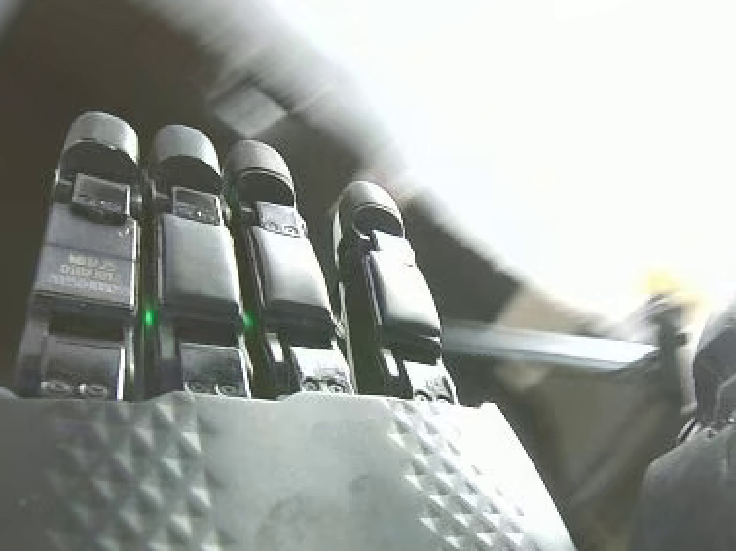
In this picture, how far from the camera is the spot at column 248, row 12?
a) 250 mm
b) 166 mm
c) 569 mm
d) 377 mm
c) 569 mm
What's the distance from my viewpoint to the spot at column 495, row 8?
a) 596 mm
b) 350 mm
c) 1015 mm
a) 596 mm
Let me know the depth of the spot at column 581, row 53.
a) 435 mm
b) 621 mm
b) 621 mm
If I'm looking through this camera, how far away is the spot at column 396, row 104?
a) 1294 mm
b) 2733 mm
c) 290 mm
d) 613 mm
d) 613 mm
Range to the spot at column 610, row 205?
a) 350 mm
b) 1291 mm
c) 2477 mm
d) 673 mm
d) 673 mm
